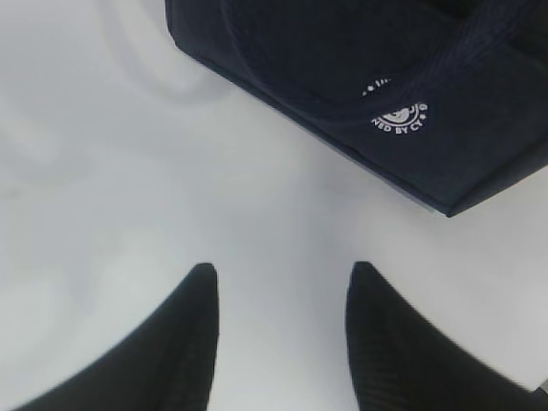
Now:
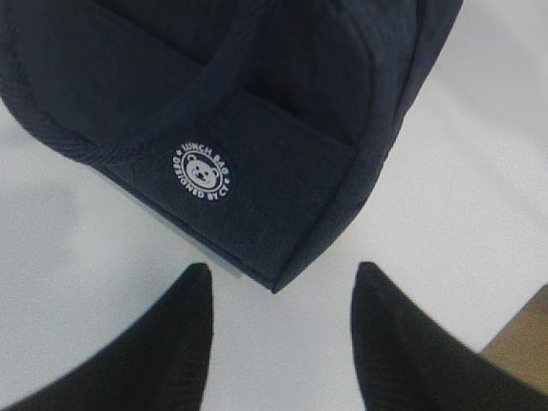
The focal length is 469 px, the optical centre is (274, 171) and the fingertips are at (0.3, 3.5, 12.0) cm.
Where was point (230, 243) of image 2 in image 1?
[410, 172]
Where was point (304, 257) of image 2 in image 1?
[490, 188]
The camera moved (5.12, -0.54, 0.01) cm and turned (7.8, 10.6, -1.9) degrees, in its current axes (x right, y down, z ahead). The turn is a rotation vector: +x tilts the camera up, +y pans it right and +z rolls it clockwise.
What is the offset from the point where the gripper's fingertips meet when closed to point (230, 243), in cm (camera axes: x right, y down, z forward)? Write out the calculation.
In image 1: (410, 172)
Lens distortion: small
With the camera's turn undone = (410, 172) rotated by (-7.8, -10.6, 1.9) degrees = (319, 238)
Shift in x = 319 − 230 = 89 px
Pixels from centre = 319 − 274 = 45 px
Depth = (focal length × move right − pixels from centre × move ahead) ÷ shift = (469 × 5.12 − 45 × 0.01) ÷ 89 = (2401.28 − 0.45) ÷ 89 = 2400.83 ÷ 89 = 27.0 cm
Right of the camera = (x − centre x) × depth ÷ focal length = (230 − 274) × 27.0 ÷ 469 = -2.5 cm
Down from the camera = (y − centre y) × depth ÷ focal length = (243 − 171) × 27.0 ÷ 469 = 4.1 cm
From the fingertips = (right, down, depth) − fingertips = (-2.5, 4.1, 27.0) − (0.3, 3.5, 12.0) = (-2.8, 0.6, 15.0) cm
Between the fingers? no
